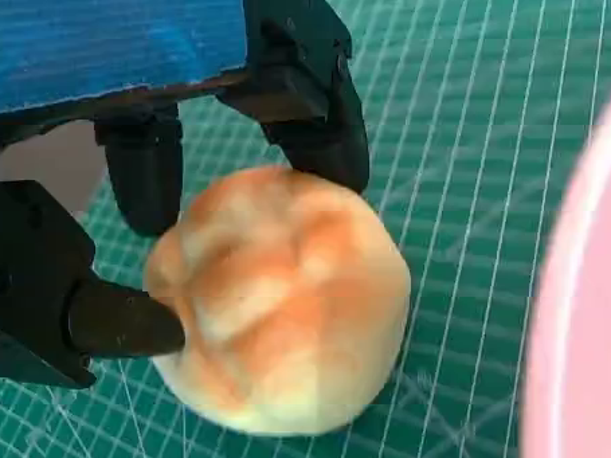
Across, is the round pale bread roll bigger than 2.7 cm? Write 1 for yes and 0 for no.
1
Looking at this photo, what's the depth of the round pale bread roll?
12.2 cm
